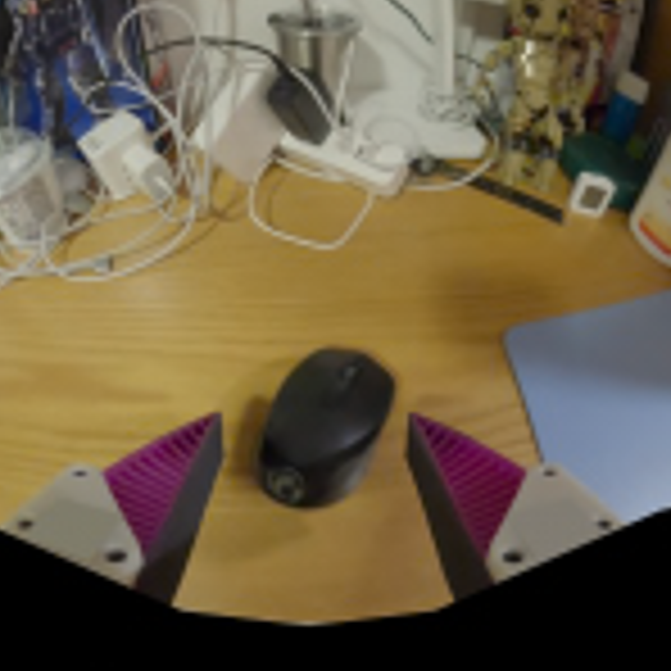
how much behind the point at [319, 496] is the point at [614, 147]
Depth difference is 17.6 cm.

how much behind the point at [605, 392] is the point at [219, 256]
Depth difference is 5.8 cm.

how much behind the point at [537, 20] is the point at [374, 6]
Depth difference is 7.5 cm.

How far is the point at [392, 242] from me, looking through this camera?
I'd say 31.1 cm.

